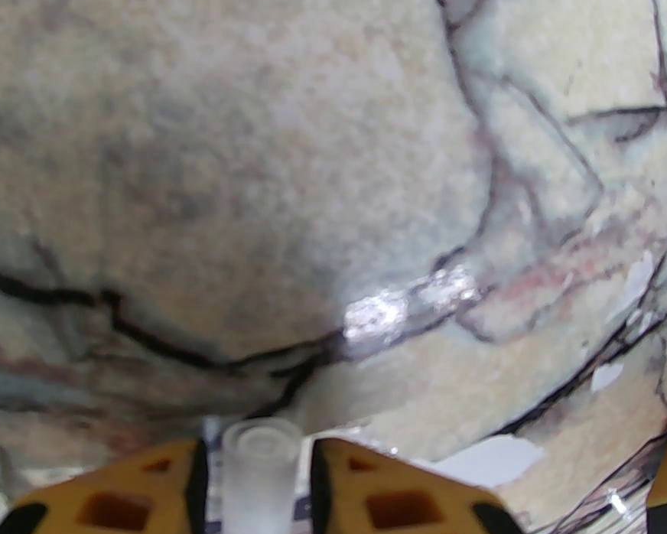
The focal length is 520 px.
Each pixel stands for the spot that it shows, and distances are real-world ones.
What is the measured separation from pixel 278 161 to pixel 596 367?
11.0 cm

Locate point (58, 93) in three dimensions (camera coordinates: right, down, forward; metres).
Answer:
(-0.040, -0.025, 0.064)

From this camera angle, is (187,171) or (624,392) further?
(624,392)

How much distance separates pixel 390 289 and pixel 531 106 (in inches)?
1.75

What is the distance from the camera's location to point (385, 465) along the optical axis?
3.19 inches

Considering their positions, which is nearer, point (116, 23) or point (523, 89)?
point (116, 23)

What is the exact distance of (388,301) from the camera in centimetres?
9.6

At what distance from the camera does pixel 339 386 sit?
10.0cm

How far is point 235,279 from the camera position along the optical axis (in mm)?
84

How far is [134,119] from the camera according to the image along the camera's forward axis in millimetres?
69

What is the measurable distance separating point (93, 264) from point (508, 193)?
76 mm

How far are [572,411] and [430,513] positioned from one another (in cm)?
8.5

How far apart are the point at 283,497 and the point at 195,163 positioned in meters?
0.07

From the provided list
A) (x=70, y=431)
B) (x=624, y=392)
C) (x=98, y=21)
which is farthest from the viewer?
(x=624, y=392)

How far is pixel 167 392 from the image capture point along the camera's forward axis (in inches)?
3.52

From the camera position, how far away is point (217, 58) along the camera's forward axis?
0.228 feet

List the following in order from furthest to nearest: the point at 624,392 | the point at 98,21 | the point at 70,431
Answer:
the point at 624,392
the point at 70,431
the point at 98,21

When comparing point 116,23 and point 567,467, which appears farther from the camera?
point 567,467

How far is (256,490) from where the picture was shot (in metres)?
0.09

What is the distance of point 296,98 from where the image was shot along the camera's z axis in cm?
7.5

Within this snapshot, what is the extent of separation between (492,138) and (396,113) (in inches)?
0.81

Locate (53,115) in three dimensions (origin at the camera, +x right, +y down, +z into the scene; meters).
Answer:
(-0.041, -0.022, 0.065)

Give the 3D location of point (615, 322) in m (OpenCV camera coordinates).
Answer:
(0.080, 0.018, 0.125)
